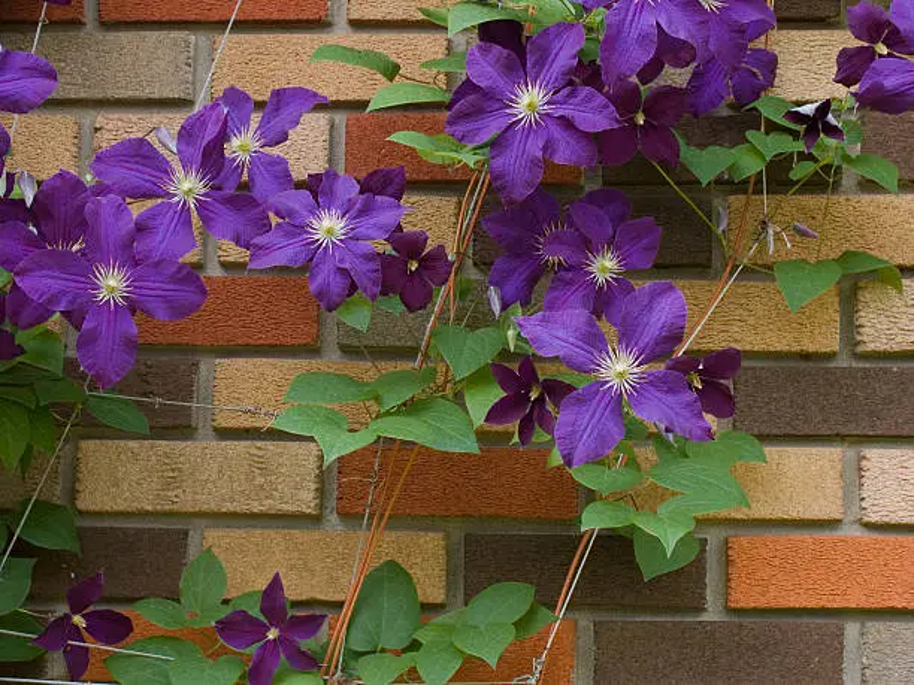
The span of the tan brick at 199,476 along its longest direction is 21 centimetres.
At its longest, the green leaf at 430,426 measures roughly 8 centimetres.
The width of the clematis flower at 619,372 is 13 centimetres.
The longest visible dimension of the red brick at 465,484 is 20 centimetres.
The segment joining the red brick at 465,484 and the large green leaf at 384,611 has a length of 14 centimetres.
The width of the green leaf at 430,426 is 4 centimetres.
